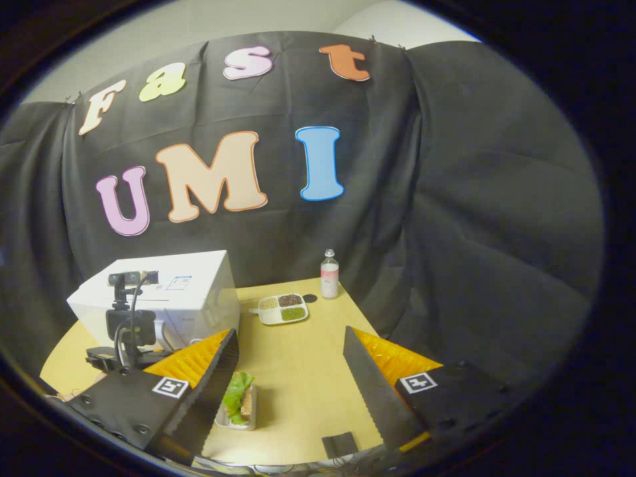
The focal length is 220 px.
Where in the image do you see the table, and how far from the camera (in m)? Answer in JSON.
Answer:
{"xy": [301, 371], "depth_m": 0.403}

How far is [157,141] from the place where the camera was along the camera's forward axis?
51.3 cm

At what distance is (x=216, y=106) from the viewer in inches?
21.25

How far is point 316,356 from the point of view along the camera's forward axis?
0.453 metres

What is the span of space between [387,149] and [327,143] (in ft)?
0.765

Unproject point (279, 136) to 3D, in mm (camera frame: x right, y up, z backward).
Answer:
(-118, 391, -629)

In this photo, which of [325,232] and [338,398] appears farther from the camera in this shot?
[325,232]

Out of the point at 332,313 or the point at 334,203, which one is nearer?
the point at 332,313

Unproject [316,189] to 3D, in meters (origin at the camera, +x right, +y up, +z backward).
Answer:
(-0.003, 0.194, -0.723)

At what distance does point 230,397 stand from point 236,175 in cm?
68.4

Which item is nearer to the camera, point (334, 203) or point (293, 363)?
point (293, 363)

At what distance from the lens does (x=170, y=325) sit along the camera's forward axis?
0.972 feet

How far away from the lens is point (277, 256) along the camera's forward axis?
2.552 feet

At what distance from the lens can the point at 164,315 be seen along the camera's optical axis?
288 mm

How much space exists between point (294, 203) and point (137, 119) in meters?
0.750

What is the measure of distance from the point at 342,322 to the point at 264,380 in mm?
290

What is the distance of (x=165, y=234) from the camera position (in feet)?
2.084

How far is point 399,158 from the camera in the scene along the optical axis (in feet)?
2.454
